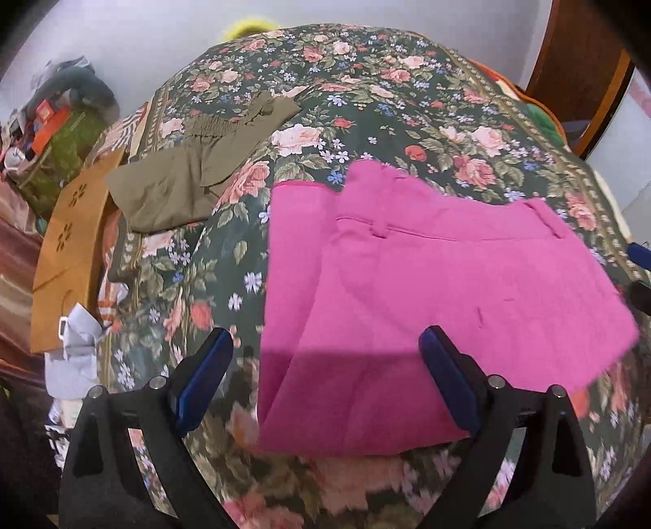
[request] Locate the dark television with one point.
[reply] I can't tell, because I don't see any dark television.
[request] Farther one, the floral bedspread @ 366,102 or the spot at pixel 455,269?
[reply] the floral bedspread @ 366,102
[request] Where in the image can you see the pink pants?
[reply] 427,301
